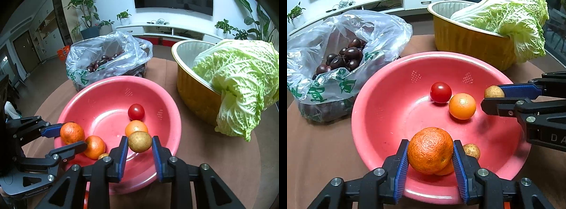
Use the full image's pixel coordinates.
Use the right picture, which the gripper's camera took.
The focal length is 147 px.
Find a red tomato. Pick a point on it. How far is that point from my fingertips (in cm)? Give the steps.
Where the fingertips would meet: at (430, 145), depth ≈ 13.1 cm
Red tomato: at (440, 92), depth ≈ 20.2 cm
Forward = object depth − fingertip depth = 20.2 − 13.1 = 7.1 cm
Right of the fingertips ≈ 1.4 cm
Down from the fingertips ≈ -5.6 cm
Straight-line distance = √(forward² + right² + down²) = √(7.1² + 1.4² + (-5.6)²) = 9.2 cm
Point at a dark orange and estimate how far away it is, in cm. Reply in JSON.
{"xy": [430, 150], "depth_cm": 9.6}
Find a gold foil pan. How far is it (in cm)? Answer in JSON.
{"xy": [468, 38], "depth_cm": 22.5}
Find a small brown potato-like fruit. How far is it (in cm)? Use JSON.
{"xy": [493, 92], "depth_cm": 14.7}
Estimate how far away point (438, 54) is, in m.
0.208
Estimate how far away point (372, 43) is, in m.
0.183
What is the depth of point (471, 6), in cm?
21.8
